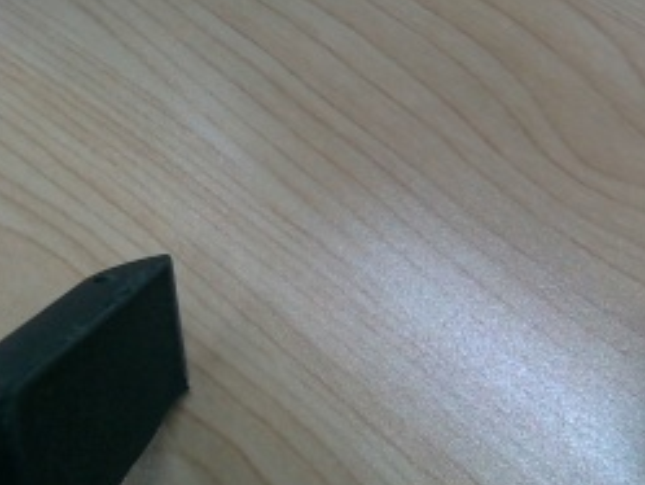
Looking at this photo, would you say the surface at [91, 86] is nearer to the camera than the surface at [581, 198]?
No.
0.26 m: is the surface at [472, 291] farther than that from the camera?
No.
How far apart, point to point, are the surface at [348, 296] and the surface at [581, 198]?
About 0.051 m.
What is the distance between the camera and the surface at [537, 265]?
About 0.104 m.
